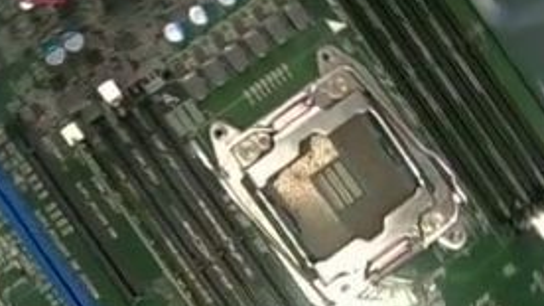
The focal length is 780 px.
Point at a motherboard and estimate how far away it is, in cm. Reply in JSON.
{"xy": [247, 164], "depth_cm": 32.4}
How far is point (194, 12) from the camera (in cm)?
32.1
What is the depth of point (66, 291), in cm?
31.6
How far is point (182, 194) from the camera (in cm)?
32.1
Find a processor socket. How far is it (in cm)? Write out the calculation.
Pixel: (332, 174)
Opposite edges: (284, 106), (397, 262)
Apparent size = √((397 − 284)² + (262 − 106)²) = 193 px
True size ≈ 8.1 cm
Depth = focal length × true size ÷ apparent size = 780 × 8.1 ÷ 193 = 32.7 cm
